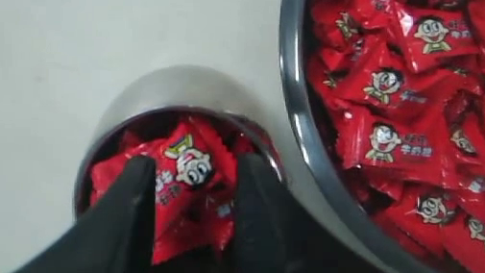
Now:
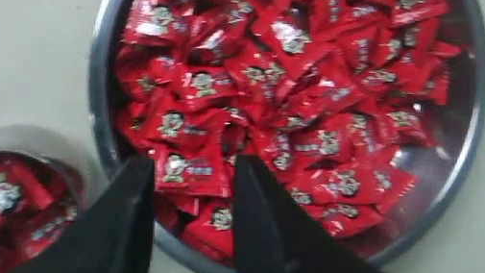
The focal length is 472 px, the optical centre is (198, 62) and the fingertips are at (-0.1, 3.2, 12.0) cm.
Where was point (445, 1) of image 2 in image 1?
out of view
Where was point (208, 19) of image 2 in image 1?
out of view
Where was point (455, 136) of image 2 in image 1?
out of view
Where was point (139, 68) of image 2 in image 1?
[339, 5]
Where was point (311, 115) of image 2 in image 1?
out of view
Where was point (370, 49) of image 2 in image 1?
out of view
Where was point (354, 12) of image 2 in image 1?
out of view
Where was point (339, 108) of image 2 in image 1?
out of view
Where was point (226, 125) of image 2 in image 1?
[455, 93]
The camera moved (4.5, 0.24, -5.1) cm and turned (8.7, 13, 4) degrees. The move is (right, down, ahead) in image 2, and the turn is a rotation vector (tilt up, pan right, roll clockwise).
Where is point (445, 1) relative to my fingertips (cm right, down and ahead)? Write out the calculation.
Match in image 1: out of view, so can't triangulate
Depth ≈ 29.1 cm
Right of the camera ≈ 15.0 cm
Down from the camera ≈ -3.7 cm
From the fingertips = (right, down, depth) - fingertips = (15.0, -3.7, 29.1) - (-0.1, 3.2, 12.0) = (15.1, -6.9, 17.1) cm
Is that point where the fingertips would close? no
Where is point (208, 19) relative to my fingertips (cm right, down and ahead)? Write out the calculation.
Match in image 1: out of view, so can't triangulate
Depth ≈ 26.9 cm
Right of the camera = (x - centre x) · depth / focal length = (208 - 198) · 26.9 / 472 = 0.6 cm
Down from the camera = (y - centre y) · depth / focal length = (19 - 62) · 26.9 / 472 = -2.5 cm
From the fingertips = (right, down, depth) - fingertips = (0.6, -2.5, 26.9) - (-0.1, 3.2, 12.0) = (0.7, -5.7, 14.9) cm
Is that point where the fingertips would close? no
